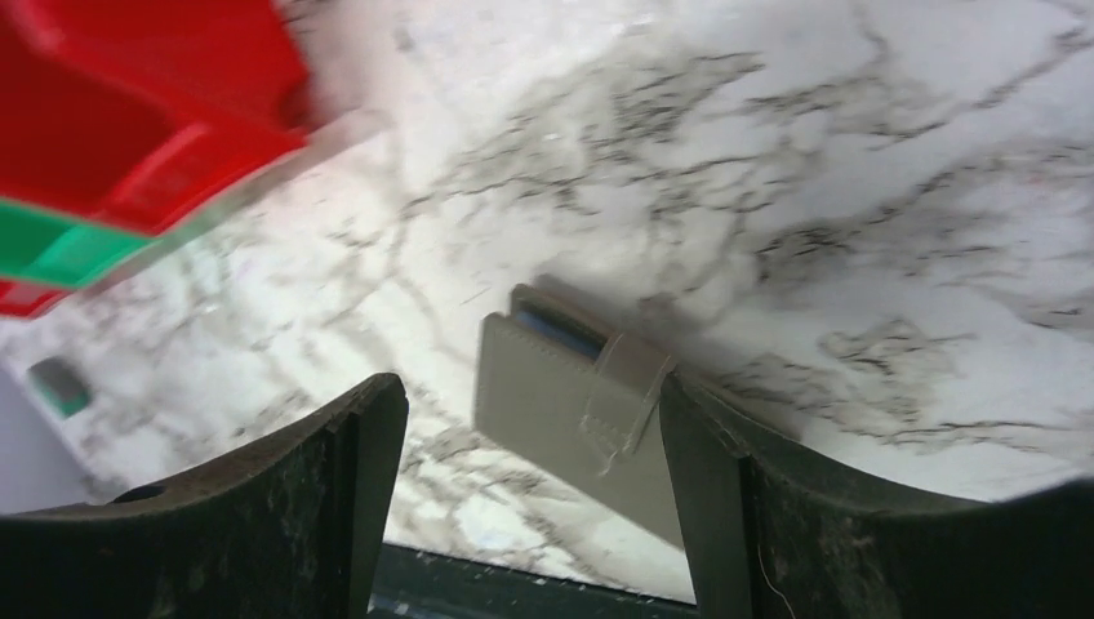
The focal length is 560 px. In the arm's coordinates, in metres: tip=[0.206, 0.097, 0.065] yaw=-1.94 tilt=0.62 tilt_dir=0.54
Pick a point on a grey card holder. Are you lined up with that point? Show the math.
Grey card holder: at (572, 373)
Spot straight below the gripper: (612, 301)
Error right in the picture ≈ -0.002 m
Error up in the picture ≈ -0.015 m
Picture right, in the arm's axes = (cos(yaw), sin(yaw)) = (cos(-1.94), sin(-1.94)) = (-0.361, -0.933)
Picture up, in the arm's axes = (-sin(yaw), cos(yaw)) = (0.933, -0.361)
Move = error right × picture right + error up × picture up = -0.002 × (-0.361, -0.933) + (-0.015) × (0.933, -0.361) = (-0.013, 0.007) m
Target = tip + move = (0.206, 0.097) + (-0.013, 0.007) = (0.193, 0.104) m
Length of the move = √((-0.013)² + 0.007²) = 0.015 m
Lined up (within 0.02 m)? 0.015 < 0.02, so yes
